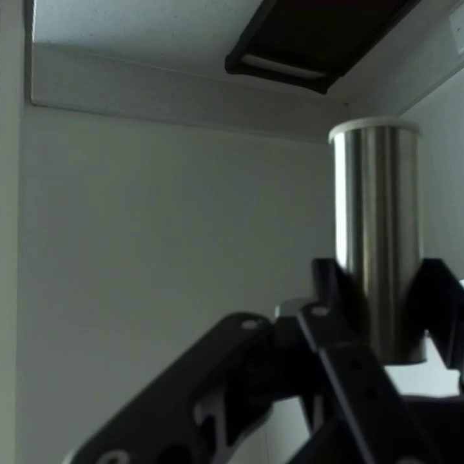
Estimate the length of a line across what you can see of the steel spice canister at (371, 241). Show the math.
Real size ≈ 2.8 cm
Endpoints: (335, 242), (421, 240)
Apparent size = sqrt((421 - 335)^2 + (242 - 240)^2) = 86 px
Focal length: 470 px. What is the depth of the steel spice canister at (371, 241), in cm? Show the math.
Depth = focal length * real size / apparent size = 470 * 2.8 / 86 = 15.3 cm
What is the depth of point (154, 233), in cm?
79.3
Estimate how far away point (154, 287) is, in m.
0.770
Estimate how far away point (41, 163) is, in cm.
73.3
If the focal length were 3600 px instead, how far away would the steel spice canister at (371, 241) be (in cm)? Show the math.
Depth = focal length * real size / apparent size = 3600 * 2.8 / 86 = 117.2 cm
